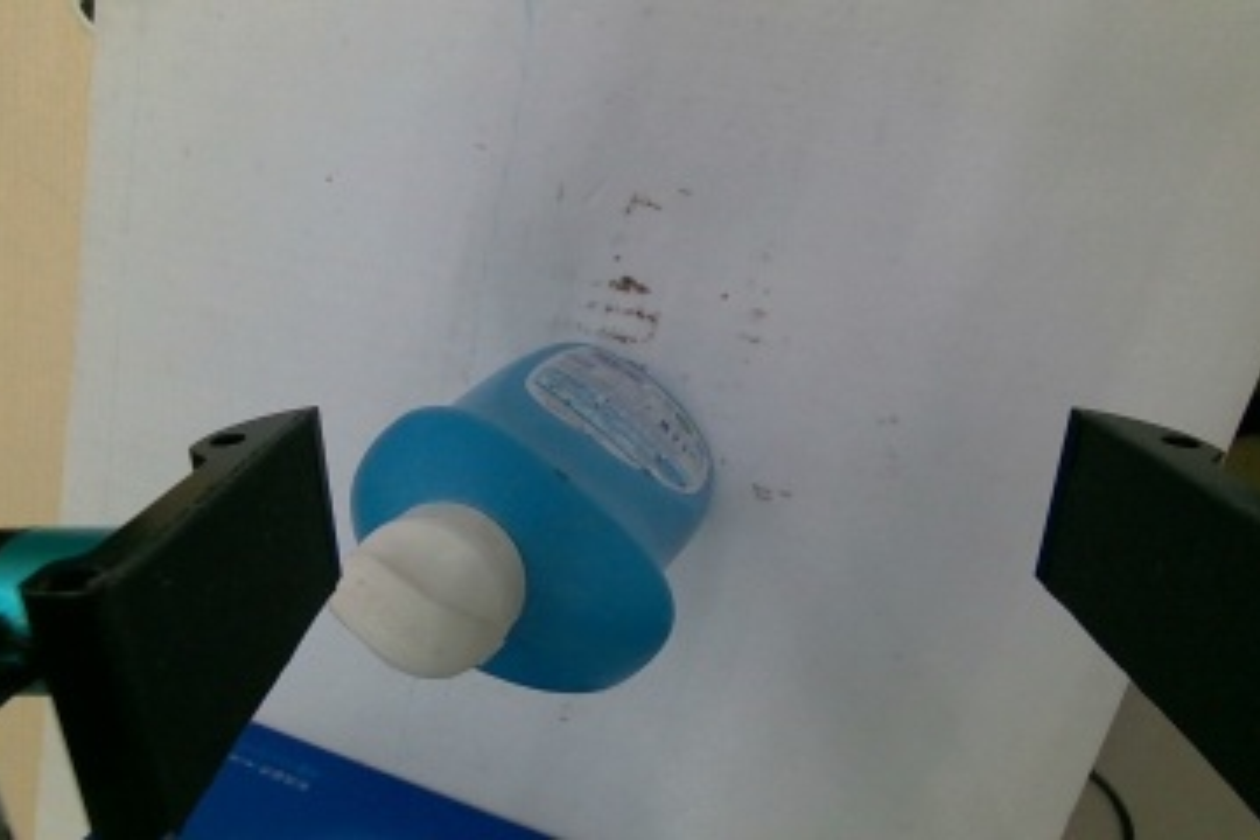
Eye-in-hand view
the white cap distance from viewpoint (cm) = 13.5
the bottle distance from viewpoint (cm) = 16.4
width (the white cap) (cm) = 3.1
